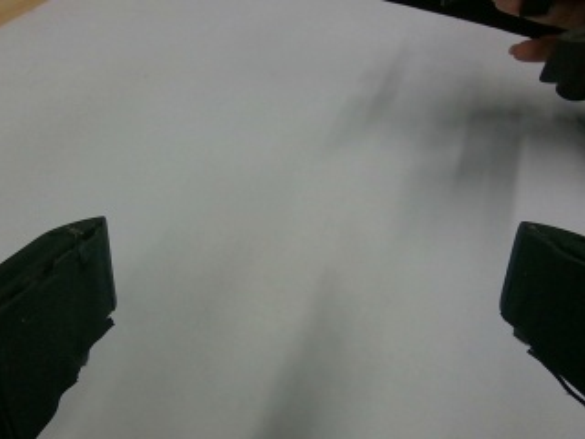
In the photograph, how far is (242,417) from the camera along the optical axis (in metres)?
0.17

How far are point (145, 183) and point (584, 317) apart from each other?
232mm

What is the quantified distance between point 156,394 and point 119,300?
0.05 meters

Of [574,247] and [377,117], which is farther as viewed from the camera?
[377,117]

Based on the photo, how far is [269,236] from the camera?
9.17 inches

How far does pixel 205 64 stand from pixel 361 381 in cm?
27.5

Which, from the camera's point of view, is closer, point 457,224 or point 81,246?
point 81,246

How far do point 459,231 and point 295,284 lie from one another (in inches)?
4.42

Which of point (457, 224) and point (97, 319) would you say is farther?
point (457, 224)

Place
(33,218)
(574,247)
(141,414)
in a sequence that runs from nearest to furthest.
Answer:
(574,247) < (141,414) < (33,218)

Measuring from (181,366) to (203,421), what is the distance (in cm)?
2.6

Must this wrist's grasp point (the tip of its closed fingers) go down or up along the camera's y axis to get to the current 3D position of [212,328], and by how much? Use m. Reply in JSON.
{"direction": "down", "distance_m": 0.047}

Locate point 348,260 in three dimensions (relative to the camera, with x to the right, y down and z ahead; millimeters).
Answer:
(32, 24, 229)

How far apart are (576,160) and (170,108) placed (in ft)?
1.01

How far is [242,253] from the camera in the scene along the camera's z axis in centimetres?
22.4

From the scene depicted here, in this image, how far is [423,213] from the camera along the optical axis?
0.846 feet

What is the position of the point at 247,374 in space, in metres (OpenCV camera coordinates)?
(-0.021, 0.072, 0.184)

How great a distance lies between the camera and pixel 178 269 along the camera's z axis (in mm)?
213

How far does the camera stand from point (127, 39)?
1.137 ft

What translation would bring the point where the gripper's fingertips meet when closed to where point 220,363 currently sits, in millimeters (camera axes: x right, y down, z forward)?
(-37, 60, 71)

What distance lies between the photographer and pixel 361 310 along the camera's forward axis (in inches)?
8.32

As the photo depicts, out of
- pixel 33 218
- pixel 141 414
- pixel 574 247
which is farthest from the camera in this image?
pixel 33 218

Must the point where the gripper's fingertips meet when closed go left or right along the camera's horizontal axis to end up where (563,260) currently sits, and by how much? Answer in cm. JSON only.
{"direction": "right", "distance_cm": 4.2}

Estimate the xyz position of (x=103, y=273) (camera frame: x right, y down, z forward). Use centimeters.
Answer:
(-4.0, 1.1, 8.1)

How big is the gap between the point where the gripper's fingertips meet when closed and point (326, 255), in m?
0.12

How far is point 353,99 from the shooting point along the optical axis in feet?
1.07

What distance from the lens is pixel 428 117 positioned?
320mm
